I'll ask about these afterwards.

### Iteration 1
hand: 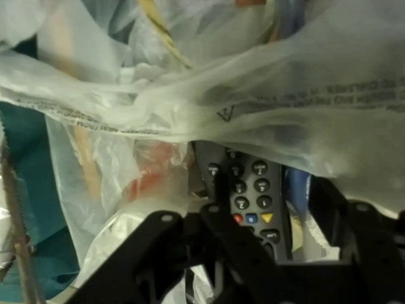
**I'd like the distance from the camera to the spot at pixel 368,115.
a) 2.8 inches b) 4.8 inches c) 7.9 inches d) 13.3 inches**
b


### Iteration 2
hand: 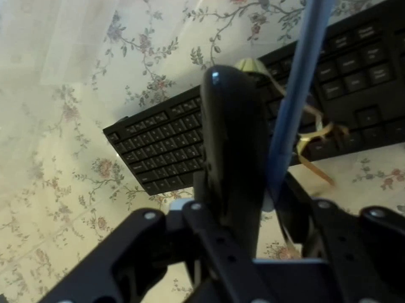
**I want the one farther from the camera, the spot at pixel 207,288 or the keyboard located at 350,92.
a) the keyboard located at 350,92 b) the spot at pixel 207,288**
a

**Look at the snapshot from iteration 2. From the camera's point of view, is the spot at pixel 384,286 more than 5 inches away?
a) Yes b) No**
b

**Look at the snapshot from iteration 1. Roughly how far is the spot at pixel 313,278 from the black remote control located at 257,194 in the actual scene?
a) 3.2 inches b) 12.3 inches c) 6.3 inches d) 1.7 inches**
a

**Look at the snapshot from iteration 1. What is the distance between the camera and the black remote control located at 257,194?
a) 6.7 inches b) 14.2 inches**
a

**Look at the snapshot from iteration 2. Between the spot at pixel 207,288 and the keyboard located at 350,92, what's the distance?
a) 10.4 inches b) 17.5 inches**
a

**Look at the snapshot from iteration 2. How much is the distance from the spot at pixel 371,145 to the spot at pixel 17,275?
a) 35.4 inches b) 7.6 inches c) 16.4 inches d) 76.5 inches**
a

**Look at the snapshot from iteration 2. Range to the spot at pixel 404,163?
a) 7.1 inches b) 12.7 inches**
b

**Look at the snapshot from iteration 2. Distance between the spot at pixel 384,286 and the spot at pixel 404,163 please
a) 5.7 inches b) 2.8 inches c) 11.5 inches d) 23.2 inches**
c

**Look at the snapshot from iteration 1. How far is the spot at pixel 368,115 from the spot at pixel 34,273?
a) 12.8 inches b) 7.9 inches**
b

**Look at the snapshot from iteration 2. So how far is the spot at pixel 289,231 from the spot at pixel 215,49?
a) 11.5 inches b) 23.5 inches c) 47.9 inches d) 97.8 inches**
a

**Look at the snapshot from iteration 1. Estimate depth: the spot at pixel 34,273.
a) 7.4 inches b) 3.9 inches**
a

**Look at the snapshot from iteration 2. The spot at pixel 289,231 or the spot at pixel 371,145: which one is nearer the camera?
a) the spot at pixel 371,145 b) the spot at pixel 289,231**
b

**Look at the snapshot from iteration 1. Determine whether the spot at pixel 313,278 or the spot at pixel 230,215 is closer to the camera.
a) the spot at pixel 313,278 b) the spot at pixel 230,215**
a

